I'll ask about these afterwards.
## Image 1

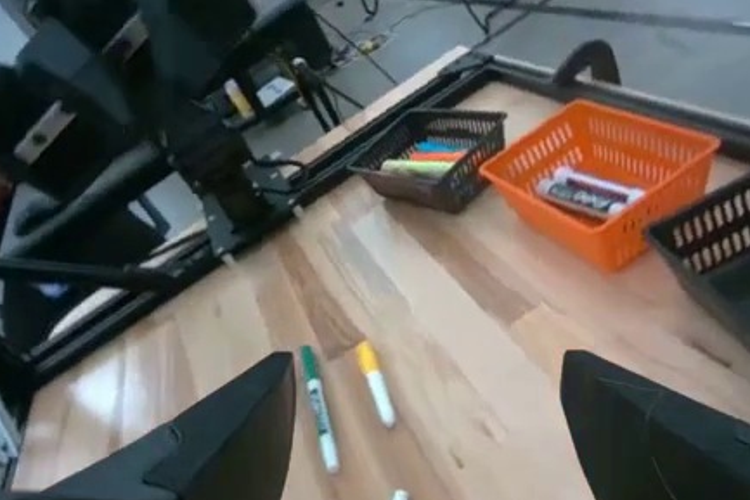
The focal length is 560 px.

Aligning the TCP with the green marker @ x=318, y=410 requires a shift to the left.
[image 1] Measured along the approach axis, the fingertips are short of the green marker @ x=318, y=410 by 27.8 centimetres.
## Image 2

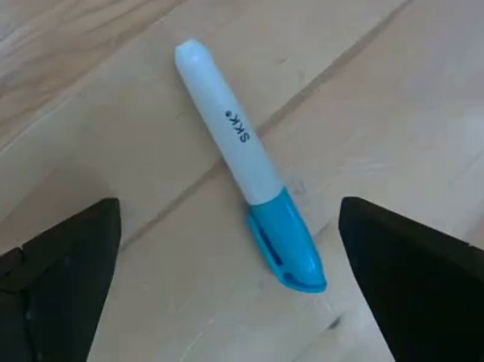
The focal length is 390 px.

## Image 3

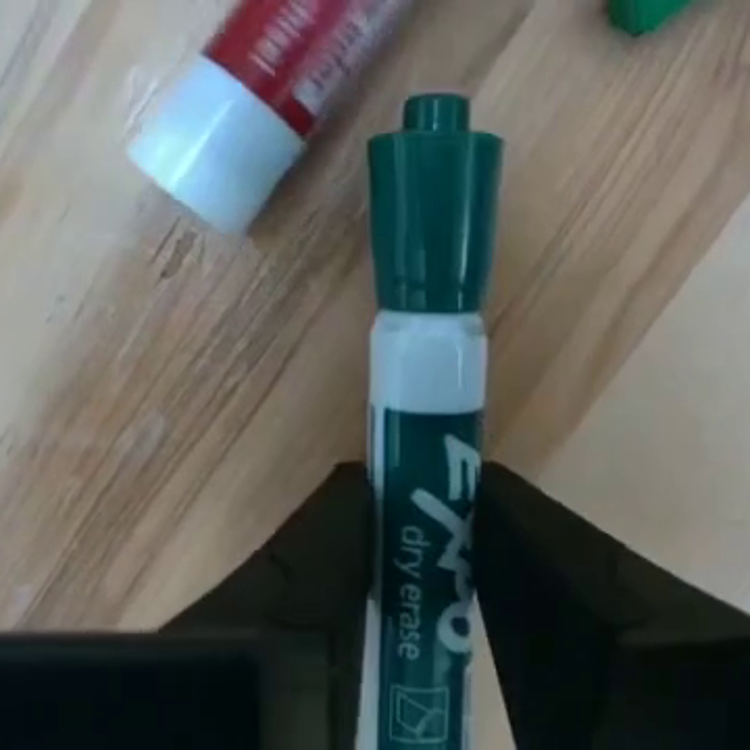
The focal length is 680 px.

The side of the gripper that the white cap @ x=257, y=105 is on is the left.
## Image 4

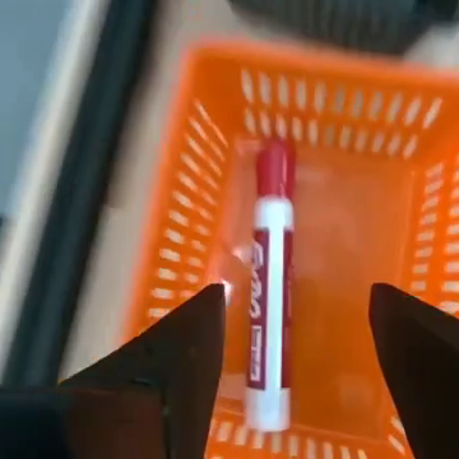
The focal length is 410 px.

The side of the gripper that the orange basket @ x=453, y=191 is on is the right.
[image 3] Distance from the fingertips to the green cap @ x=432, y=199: 5.0 centimetres.
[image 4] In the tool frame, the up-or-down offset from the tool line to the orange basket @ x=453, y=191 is 1.7 centimetres up.
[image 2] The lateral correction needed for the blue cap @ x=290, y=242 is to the right.
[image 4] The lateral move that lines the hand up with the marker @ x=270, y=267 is 0.8 centimetres left.
